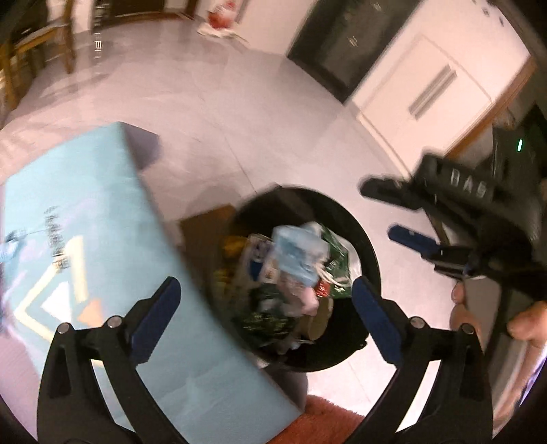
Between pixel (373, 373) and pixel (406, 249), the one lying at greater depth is pixel (406, 249).
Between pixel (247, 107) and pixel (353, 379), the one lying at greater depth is pixel (247, 107).
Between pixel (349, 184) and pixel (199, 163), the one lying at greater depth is pixel (349, 184).
